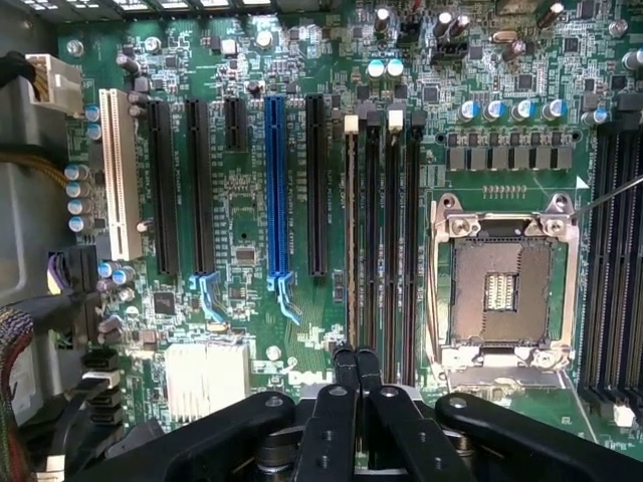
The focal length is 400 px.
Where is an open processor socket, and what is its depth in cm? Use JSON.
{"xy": [498, 286], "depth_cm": 20.5}
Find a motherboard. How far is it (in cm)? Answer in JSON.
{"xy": [251, 211], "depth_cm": 21.0}
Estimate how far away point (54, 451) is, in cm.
18.5
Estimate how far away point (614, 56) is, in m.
0.189
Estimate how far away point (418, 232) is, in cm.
20.3
